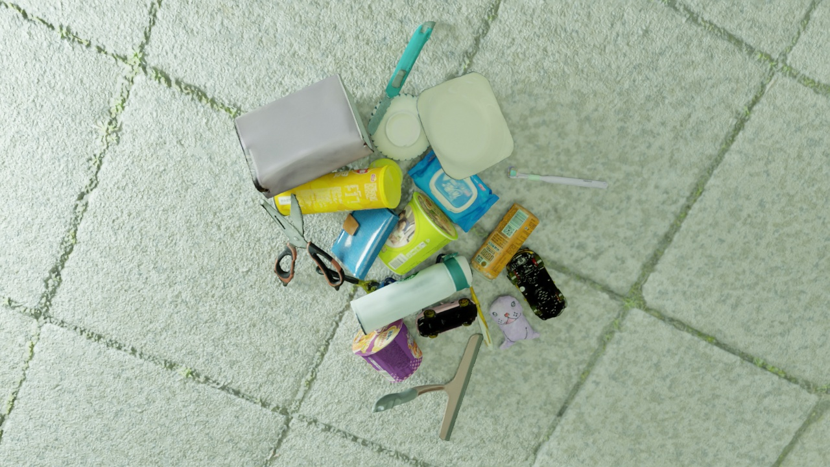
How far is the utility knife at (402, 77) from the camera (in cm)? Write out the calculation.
Edges: (428, 21), (369, 134)
Physical size across the line of sight ≈ 21.3 cm
Apparent size = √((428 − 369)² + (134 − 21)²) = 127 px
Focal length ≈ 600 px
Depth = focal length × physical size ÷ apparent size = 600 × 21.3 ÷ 127 = 100.6 cm
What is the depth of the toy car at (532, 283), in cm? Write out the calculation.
Edges: (514, 254), (559, 314)
Physical size across the line of sight ≈ 14.2 cm
Apparent size = √((559 − 514)² + (314 − 254)²) = 75 px
Depth = focal length × physical size ÷ apparent size = 600 × 14.2 ÷ 75 = 113.6 cm
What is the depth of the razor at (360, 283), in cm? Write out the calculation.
Edges: (315, 271), (395, 281)
Physical size across the line of sight ≈ 15.1 cm
Apparent size = √((395 − 315)² + (281 − 271)²) = 81 px
Depth = focal length × physical size ÷ apparent size = 600 × 15.1 ÷ 81 = 111.9 cm
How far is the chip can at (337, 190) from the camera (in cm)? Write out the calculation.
Edges: (273, 198), (401, 189)
Physical size across the line of sight ≈ 21.7 cm
Apparent size = √((401 − 273)² + (198 − 189)²) = 128 px
Depth = focal length × physical size ÷ apparent size = 600 × 21.7 ÷ 128 = 101.7 cm
